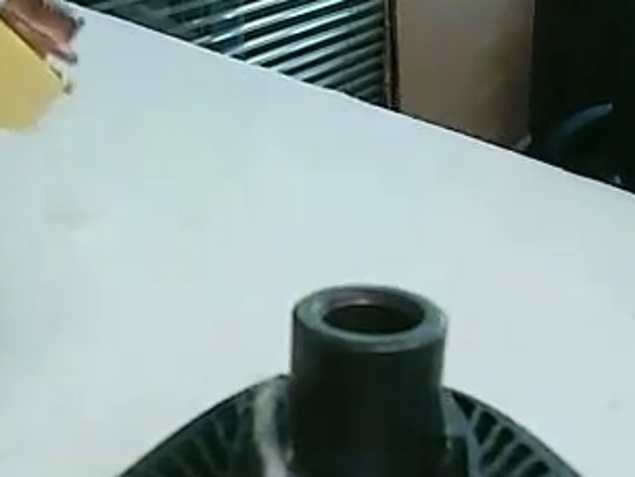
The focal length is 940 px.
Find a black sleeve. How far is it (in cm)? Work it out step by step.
Pixel: (368, 450)
Endpoints: (260, 444), (445, 444)
Size in pixels = 445 - 260 = 185 px
Real size ≈ 2.4 cm
Distance from the camera = focal length × real size / size in pixels = 940 × 2.4 / 185 = 12.2 cm
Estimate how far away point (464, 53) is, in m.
1.44
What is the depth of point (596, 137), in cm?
83.7
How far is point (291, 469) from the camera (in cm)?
12.3
